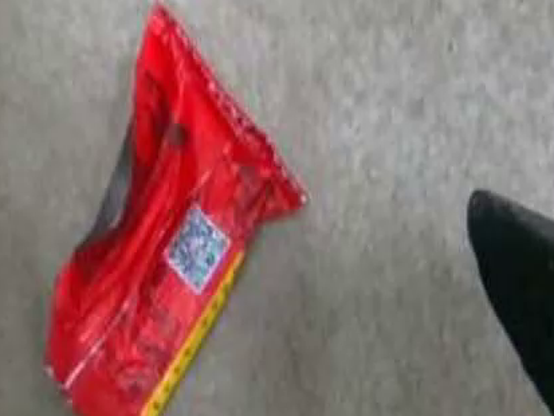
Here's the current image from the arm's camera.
Query: Where in the image do you see a red wrapper, and how far from the camera (in cm)?
Result: x=164, y=274, 15.8 cm
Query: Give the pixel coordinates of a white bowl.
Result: I'd need a view that shows the white bowl, and this one doesn't.
